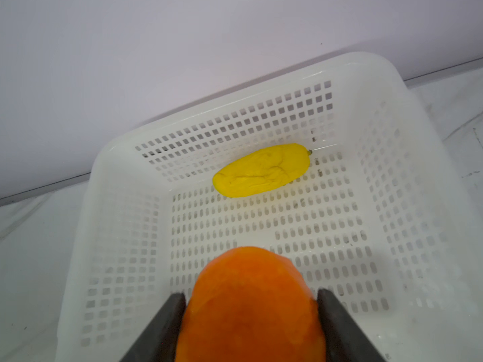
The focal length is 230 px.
With two side-by-side cameras at this spot, which would have the smaller pixel offset between views: the orange ball or the long yellow fruit at (262,169)? the long yellow fruit
If this photo were printed as a transparency, would the white perforated plastic basket at (383,84) appear on the left or right when viewed face-up? right
If the robot must leave behind whichever item appears nearer the top of the photo, which of the long yellow fruit at (262,169) or the orange ball does it take? the orange ball
Pulled directly away from the camera, would the long yellow fruit at (262,169) lead the way ahead of the orange ball? yes
